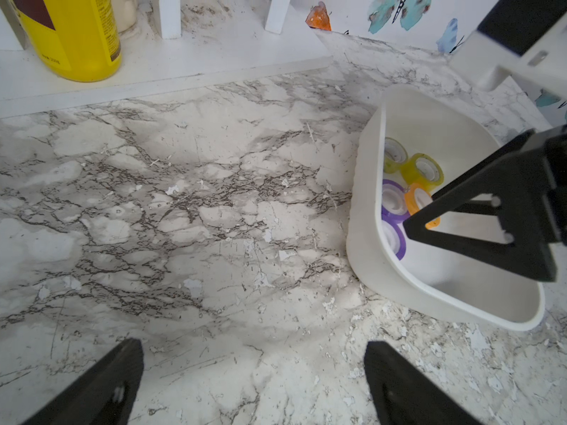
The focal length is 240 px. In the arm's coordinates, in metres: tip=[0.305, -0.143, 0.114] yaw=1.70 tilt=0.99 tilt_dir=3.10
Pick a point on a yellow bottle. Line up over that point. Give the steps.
Yellow bottle: pixel (71, 30)
Spot straight below the gripper: (220, 354)
Gap right in the image ≈ -0.142 m
Gap up in the image ≈ 0.212 m
Image right, in the arm's axes = (cos(yaw), sin(yaw)) = (cos(1.70), sin(1.70)) = (-0.129, 0.992)
Image up, in the arm's axes = (-sin(yaw), cos(yaw)) = (-0.992, -0.129)
Move = gap right × image right + gap up × image up = -0.142 × (-0.129, 0.992) + 0.212 × (-0.992, -0.129) = (-0.192, -0.168) m
Target = tip + move = (0.305, -0.143) + (-0.192, -0.168) = (0.113, -0.311) m
Length of the move = √((-0.192)² + (-0.168)²) = 0.255 m
Lined up to begin with (within 0.02 m)? 0.255 ≥ 0.02, so no
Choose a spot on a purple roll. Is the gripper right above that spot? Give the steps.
Purple roll: pixel (395, 210)
Spot straight below the gripper: (220, 354)
Gap right in the image ≈ 0.187 m
Gap up in the image ≈ 0.134 m
Image right, in the arm's axes = (cos(yaw), sin(yaw)) = (cos(1.70), sin(1.70)) = (-0.129, 0.992)
Image up, in the arm's axes = (-sin(yaw), cos(yaw)) = (-0.992, -0.129)
Move = gap right × image right + gap up × image up = 0.187 × (-0.129, 0.992) + 0.134 × (-0.992, -0.129) = (-0.157, 0.168) m
Target = tip + move = (0.305, -0.143) + (-0.157, 0.168) = (0.148, 0.025) m
Length of the move = √((-0.157)² + 0.168²) = 0.230 m
Lined up (within 0.02 m)? 0.230 ≥ 0.02, so no
